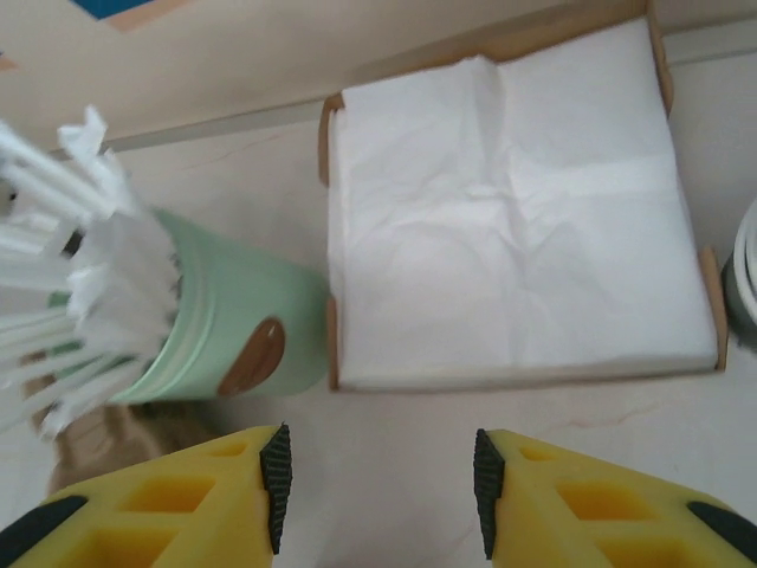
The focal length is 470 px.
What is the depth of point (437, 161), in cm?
29.7
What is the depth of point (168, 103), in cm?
45.4
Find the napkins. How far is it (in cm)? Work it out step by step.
Position in the image: (509, 201)
Edges: (327, 230), (681, 193)
Apparent size = √((681 - 327)² + (230 - 193)²) = 356 px
Physical size ≈ 21.2 cm
Distance from the camera = focal length × physical size / apparent size = 470 × 21.2 / 356 = 28.0 cm
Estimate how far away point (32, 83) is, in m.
0.44
